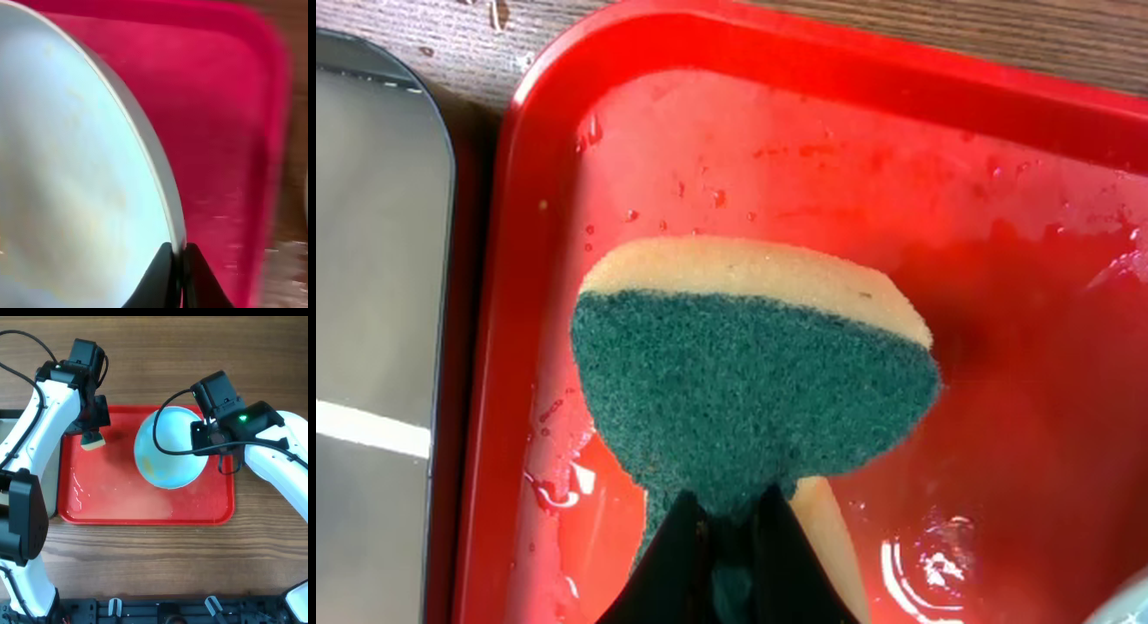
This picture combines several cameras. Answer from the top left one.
- depth at point (246,197) (millimeters): 211
- point (259,284) distance from viewpoint (millimeters): 216
- point (300,101) camera range (millimeters): 204
- camera depth of point (295,210) (millimeters): 209
- real distance point (300,101) to point (246,197) (millimeters): 83
- viewer distance to point (283,149) (millimeters): 206
- real distance point (170,123) to point (295,210) (millimeters): 118
- real distance point (99,25) to point (283,149) (millimeters): 166
